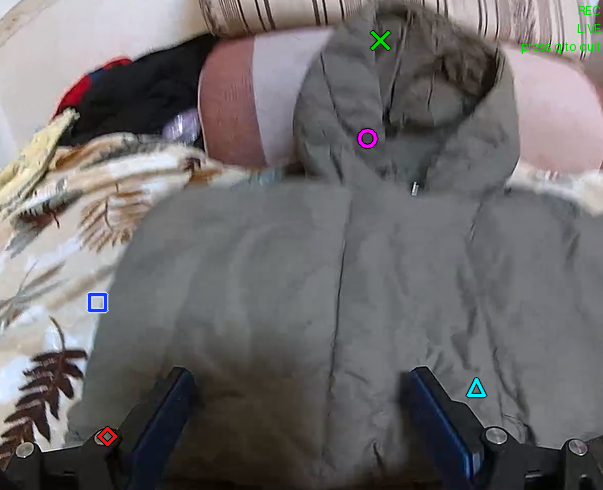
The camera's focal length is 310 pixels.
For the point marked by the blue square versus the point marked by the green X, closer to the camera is the point marked by the blue square.
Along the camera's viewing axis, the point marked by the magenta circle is 28.5 centimetres out.
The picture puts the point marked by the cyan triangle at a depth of 9.9 centimetres.
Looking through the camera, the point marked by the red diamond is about 6.0 centimetres away.
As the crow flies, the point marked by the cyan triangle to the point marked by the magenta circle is 24.4 centimetres.
